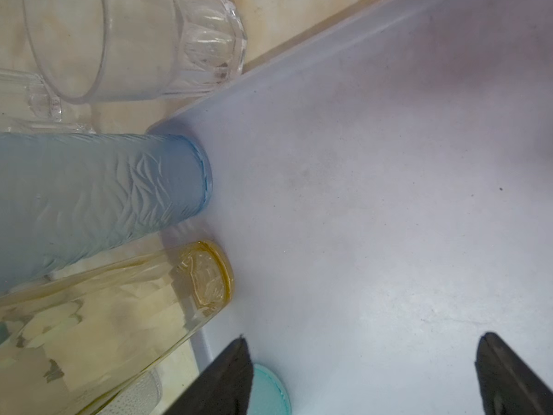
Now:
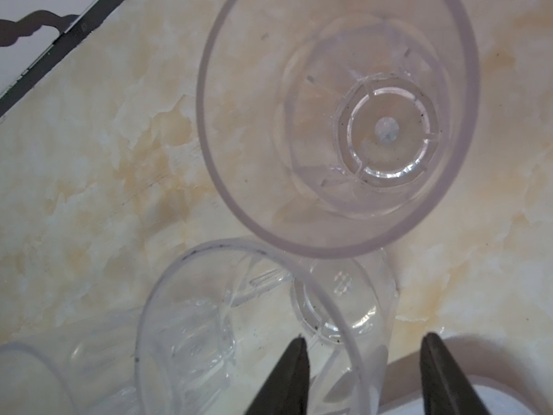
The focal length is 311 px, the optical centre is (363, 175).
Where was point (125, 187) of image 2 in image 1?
out of view
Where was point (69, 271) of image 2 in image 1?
out of view
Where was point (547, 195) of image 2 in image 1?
out of view
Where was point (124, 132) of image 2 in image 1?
out of view
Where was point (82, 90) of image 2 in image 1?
out of view
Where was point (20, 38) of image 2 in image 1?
out of view
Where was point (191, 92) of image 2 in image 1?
out of view
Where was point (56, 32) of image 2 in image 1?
out of view
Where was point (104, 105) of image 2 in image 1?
out of view
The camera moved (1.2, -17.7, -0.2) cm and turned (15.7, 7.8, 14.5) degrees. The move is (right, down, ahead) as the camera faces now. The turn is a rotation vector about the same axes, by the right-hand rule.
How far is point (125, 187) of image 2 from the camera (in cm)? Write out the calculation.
Same point in image 1: out of view, so can't triangulate
Depth by eye ≈ 23.0 cm
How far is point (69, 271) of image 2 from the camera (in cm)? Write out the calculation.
Same point in image 1: out of view, so can't triangulate
Depth by eye ≈ 24.9 cm
